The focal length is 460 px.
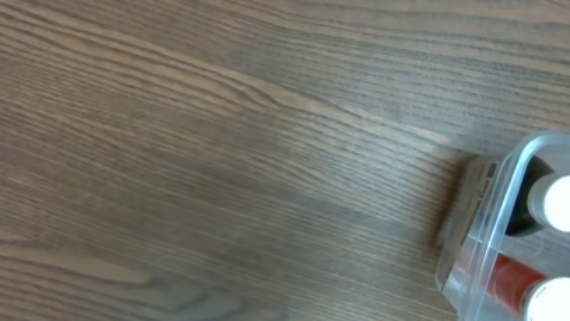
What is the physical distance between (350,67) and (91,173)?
0.202 m

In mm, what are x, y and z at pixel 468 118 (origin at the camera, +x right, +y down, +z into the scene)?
(138, -32, 333)

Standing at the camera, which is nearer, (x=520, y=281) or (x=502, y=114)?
(x=520, y=281)

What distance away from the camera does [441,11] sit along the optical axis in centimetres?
33.4

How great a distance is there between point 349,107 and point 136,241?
18.4 cm

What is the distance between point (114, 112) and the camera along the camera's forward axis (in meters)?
0.341

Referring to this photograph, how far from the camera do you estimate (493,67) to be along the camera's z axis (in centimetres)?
33.3

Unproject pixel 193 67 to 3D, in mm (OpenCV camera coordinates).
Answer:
(-64, -65, 339)

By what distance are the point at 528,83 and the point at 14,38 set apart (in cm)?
37.3

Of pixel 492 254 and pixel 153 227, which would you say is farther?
pixel 153 227

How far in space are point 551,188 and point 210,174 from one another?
0.735 feet

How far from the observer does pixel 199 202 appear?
0.339 metres

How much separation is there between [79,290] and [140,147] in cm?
11.4

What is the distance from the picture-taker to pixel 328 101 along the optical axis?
0.336 meters

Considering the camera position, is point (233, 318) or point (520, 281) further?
point (233, 318)

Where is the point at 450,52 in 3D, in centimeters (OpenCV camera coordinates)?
(12.3, -8.0, 33.4)

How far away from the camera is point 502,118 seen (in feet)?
1.090

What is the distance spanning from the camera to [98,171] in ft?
1.121

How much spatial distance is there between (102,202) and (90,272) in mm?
52

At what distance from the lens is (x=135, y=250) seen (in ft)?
1.118

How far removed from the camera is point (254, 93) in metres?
0.338
